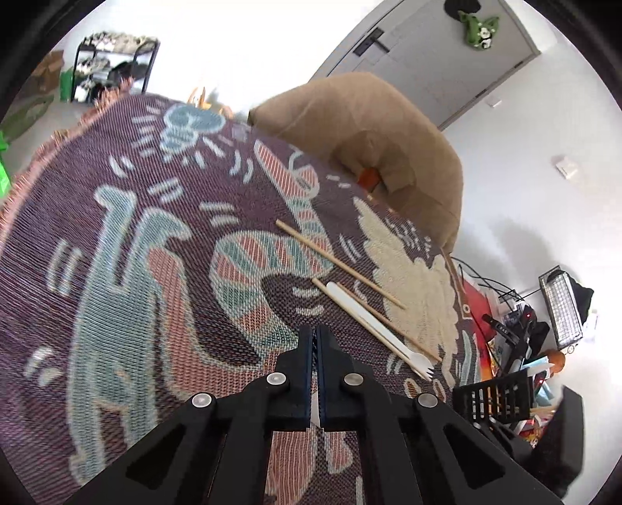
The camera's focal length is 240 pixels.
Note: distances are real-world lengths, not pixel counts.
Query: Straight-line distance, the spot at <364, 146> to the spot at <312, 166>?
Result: 8.6 inches
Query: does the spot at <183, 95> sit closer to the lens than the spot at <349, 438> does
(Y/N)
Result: N
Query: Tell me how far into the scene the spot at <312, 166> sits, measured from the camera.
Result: 12.4 inches
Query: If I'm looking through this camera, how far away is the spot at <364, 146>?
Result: 18.1 inches
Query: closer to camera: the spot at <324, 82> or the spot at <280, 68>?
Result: the spot at <324, 82>
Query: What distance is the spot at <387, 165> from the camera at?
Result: 19.6 inches
